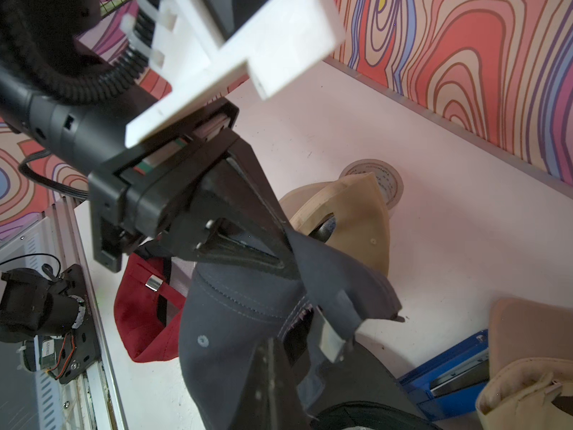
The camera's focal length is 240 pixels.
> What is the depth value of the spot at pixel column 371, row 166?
42.6 cm.
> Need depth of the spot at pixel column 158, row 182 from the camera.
9.8 cm.
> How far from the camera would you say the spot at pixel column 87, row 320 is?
41.3 cm.
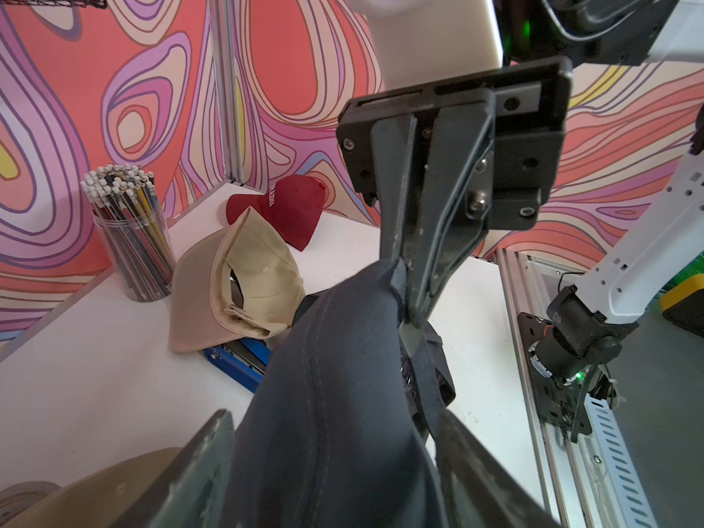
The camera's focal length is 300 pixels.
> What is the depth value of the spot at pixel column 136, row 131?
50.4 cm.
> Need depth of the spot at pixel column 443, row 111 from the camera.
13.2 cm.
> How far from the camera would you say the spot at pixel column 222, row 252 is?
45.3 cm.
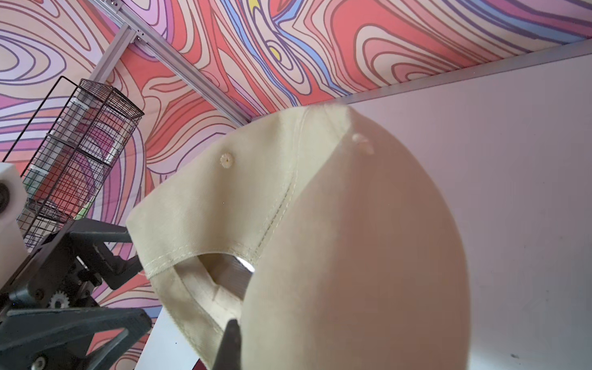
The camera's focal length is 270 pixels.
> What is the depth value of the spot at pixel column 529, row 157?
33.0 cm.
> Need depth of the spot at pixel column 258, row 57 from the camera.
57.5 cm.
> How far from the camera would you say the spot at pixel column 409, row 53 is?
45.4 cm.
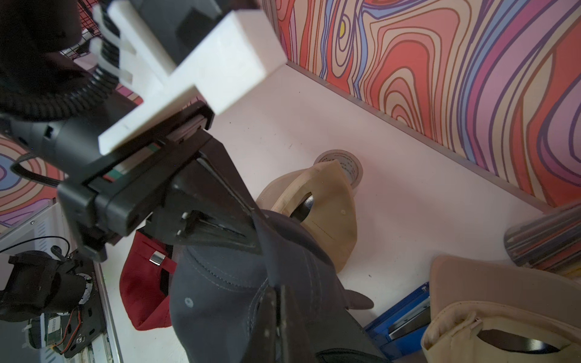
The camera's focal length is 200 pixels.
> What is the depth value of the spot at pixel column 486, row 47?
32.8 cm.
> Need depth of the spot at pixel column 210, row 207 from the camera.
11.7 cm.
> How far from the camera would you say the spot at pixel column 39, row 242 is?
49.2 cm.
